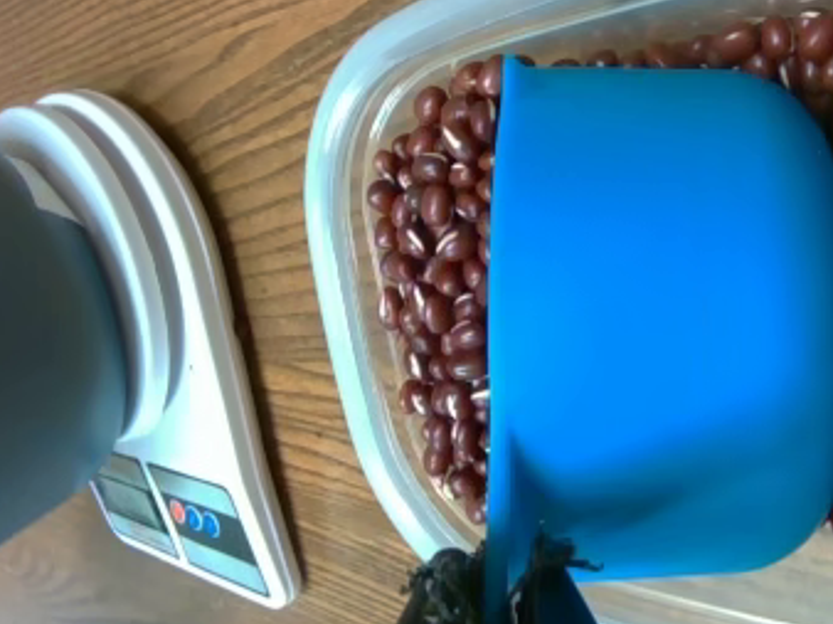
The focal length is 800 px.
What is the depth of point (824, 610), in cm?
19.5
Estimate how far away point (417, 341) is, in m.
0.15
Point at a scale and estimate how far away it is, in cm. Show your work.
Pixel: (183, 487)
Edge pixels: (68, 91), (221, 586)
Apparent size = √((221 - 68)² + (586 - 91)²) = 518 px
True size ≈ 22.0 cm
Distance = focal length × true size / apparent size = 800 × 22.0 / 518 = 34.0 cm
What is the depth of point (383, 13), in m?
0.23
